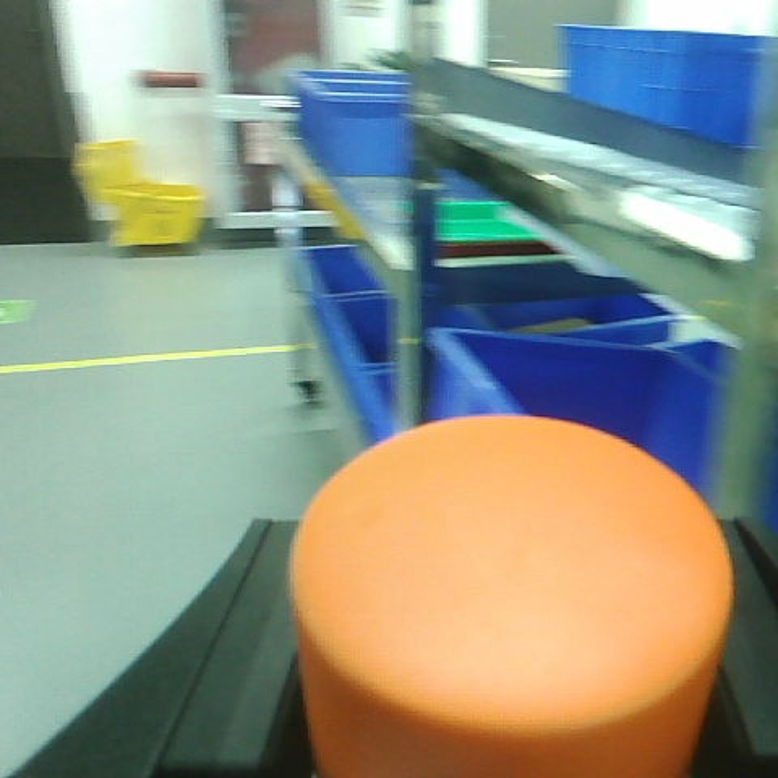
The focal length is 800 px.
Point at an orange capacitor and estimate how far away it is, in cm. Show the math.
Pixel: (509, 568)
Endpoints: (292, 596), (733, 596)
Size in pixels = 733 - 292 = 441 px
True size ~ 4.6 cm
Distance from the camera = focal length * true size / size in pixels = 800 * 4.6 / 441 = 8.3 cm
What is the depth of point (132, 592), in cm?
173.3
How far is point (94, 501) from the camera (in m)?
2.03
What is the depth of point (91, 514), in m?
1.98
